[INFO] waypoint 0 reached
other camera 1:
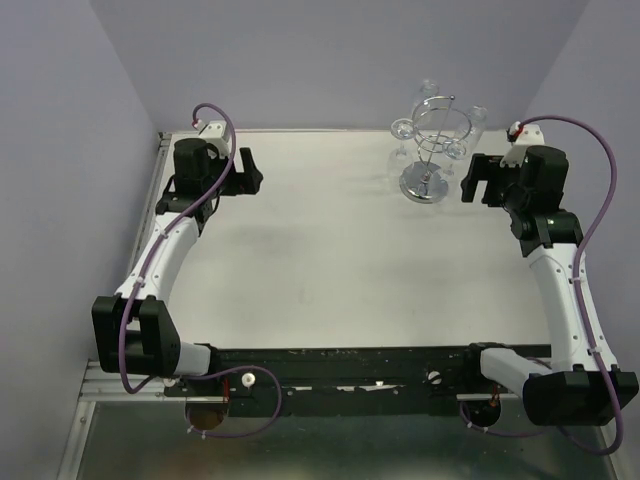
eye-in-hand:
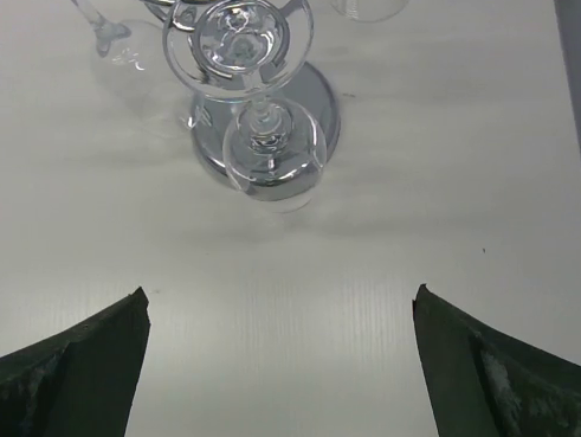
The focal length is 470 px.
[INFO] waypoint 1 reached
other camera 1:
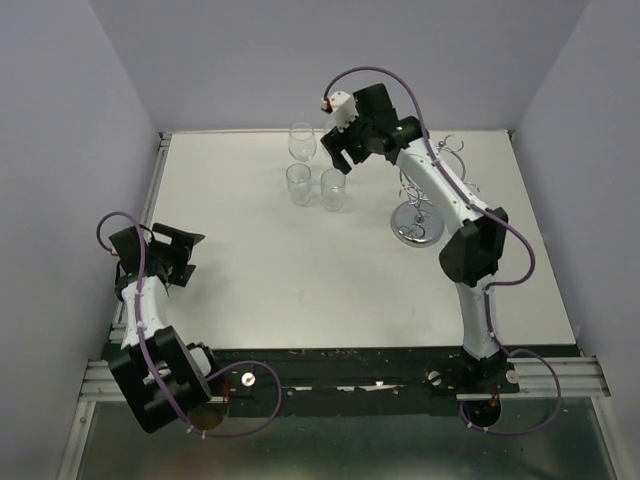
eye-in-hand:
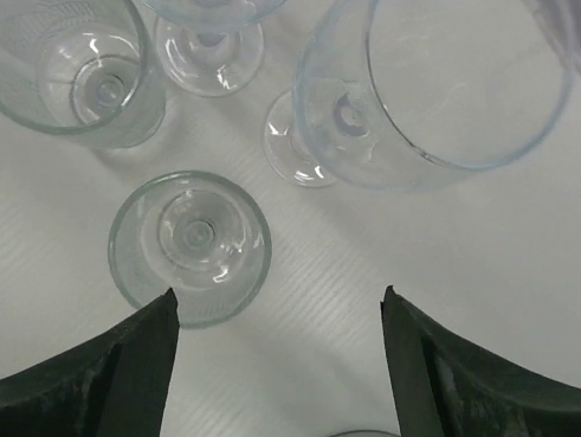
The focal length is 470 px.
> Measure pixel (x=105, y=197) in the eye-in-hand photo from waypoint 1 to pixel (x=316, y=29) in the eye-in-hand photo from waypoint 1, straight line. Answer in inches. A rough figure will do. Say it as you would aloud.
seven inches
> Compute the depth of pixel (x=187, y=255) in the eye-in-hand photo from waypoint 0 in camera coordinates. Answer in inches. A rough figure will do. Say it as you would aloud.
seventeen inches
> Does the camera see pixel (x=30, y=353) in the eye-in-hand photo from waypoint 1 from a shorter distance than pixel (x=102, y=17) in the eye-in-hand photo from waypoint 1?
no
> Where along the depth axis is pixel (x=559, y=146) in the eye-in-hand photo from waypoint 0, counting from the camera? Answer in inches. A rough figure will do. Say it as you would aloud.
eighteen inches
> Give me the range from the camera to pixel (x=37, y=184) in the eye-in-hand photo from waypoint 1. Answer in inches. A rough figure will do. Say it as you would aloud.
eleven inches
